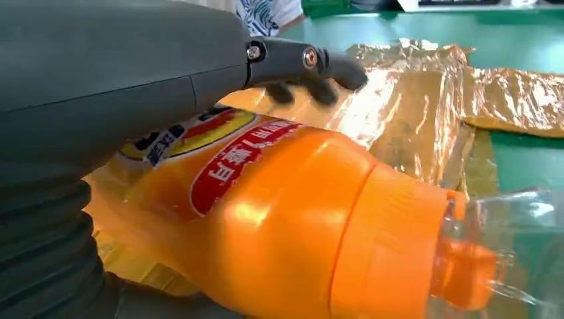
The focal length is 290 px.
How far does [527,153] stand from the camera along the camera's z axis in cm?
20.1

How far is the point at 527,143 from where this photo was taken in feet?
0.684

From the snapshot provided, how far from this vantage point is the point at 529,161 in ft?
0.641

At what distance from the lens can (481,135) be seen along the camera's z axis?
21.8 centimetres

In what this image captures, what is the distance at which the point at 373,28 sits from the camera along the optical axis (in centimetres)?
47.7

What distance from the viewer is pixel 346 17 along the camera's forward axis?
1.783ft

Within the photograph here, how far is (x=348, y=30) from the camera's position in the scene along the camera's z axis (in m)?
0.481

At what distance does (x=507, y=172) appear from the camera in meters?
0.189

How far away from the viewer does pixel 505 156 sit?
0.657 feet
